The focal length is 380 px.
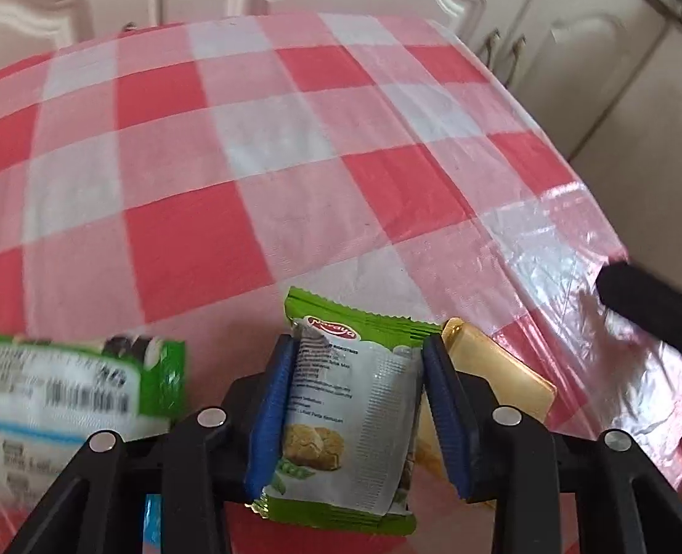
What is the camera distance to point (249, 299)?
0.146 m

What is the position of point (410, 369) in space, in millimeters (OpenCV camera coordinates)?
(20, 28, 110)

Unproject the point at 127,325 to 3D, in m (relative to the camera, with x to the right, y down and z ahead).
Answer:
(-0.083, 0.020, 0.129)

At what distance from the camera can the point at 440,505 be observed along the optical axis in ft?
0.400

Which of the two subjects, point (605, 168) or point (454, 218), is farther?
point (605, 168)

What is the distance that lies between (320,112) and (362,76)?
5.5cm

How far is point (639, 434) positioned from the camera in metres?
0.149

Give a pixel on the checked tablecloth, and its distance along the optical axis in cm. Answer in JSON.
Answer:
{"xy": [239, 163], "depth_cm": 17.5}

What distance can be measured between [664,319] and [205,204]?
0.246 meters

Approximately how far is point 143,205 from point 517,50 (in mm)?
495

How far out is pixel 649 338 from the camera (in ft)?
0.594

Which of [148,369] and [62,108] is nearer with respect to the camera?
[148,369]

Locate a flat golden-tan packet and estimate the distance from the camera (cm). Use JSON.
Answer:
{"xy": [504, 375], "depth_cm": 14.2}

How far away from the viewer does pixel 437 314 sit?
0.524 ft

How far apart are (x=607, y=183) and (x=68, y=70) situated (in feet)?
3.042

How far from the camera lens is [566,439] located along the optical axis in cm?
7.3

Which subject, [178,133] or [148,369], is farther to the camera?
[178,133]

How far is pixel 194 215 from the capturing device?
0.157 meters

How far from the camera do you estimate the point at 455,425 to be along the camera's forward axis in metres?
0.079
